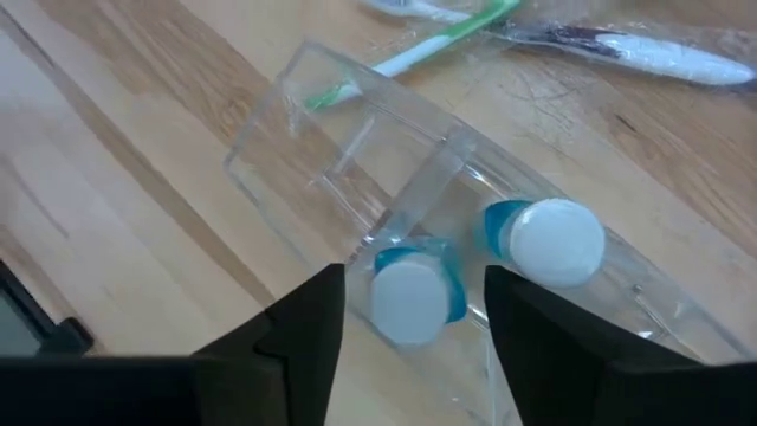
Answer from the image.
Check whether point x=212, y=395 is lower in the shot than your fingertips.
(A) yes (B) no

A

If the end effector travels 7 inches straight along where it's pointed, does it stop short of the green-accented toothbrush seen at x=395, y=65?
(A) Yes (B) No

B

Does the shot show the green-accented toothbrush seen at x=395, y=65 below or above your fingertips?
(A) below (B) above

B

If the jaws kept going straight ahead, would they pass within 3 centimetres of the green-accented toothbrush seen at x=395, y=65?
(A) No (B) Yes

A

